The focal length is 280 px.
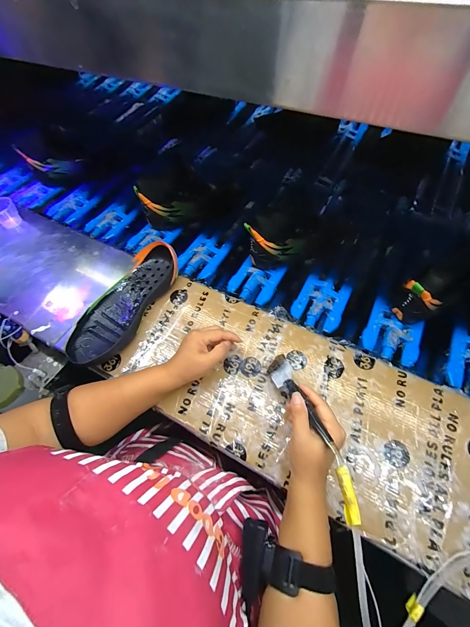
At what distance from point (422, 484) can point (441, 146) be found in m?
0.80

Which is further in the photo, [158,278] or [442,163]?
[442,163]

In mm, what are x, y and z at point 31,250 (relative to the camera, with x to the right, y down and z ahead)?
(-471, -145, 652)

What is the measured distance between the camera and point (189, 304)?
1.749 ft

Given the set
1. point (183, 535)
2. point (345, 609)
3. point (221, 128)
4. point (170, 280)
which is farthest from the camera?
point (345, 609)

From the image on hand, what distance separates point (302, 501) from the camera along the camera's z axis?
1.056 ft

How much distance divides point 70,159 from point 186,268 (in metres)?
0.50

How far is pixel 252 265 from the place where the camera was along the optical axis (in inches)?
24.53

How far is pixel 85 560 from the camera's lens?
0.606ft

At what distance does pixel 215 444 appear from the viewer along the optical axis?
40.9cm

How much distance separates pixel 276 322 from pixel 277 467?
8.98 inches

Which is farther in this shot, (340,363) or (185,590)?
(340,363)

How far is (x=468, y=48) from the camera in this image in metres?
0.49

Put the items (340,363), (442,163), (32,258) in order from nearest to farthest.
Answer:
(340,363) < (32,258) < (442,163)

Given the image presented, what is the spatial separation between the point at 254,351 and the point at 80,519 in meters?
0.32

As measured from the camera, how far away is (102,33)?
317mm

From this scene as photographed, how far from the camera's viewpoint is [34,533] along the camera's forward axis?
18.5 cm

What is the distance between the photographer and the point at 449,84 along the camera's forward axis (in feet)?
1.79

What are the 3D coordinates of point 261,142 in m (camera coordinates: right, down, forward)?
(0.085, -0.553, 0.911)

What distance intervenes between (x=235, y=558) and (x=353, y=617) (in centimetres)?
132.1

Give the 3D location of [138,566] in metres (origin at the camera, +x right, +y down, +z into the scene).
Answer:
(-0.066, 0.174, 0.193)

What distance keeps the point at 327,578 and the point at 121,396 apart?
0.32 m

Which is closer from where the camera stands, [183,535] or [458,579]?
[183,535]
